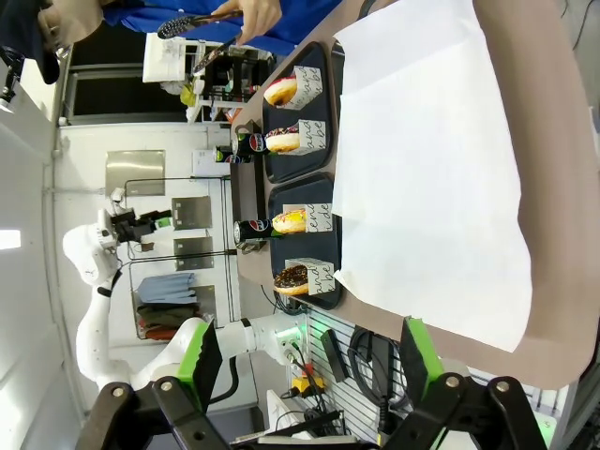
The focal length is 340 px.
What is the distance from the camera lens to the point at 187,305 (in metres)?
4.569

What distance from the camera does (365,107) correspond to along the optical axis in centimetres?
48.4

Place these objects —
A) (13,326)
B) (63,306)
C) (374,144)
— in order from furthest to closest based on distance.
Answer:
1. (63,306)
2. (13,326)
3. (374,144)

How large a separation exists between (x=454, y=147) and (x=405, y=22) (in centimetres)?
19.3

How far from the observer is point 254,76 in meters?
2.913

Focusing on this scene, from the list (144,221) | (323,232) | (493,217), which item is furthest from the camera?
(144,221)

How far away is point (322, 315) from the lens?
1000mm

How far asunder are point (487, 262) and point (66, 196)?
5053mm

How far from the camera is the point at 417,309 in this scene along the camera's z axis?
1.315 feet

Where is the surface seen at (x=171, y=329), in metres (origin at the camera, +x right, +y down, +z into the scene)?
(-1.840, 1.389, 4.450)

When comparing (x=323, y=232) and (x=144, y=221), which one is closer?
(x=323, y=232)

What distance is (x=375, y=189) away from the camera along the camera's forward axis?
1.533 feet

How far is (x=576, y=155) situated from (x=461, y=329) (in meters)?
0.221

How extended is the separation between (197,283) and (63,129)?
9.963 ft

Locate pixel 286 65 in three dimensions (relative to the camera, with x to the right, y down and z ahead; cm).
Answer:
(-3.4, -40.0, 74.9)

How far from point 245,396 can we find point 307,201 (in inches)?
195.48

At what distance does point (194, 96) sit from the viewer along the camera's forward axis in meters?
2.748

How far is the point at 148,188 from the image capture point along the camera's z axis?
4.405 meters

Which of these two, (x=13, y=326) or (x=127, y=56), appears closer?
(x=13, y=326)

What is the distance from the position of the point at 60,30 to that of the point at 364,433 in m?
1.249

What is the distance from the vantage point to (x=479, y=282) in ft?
1.063

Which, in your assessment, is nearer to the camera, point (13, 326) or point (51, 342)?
point (13, 326)

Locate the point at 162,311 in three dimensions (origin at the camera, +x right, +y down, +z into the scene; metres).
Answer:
(-1.942, 1.126, 4.422)
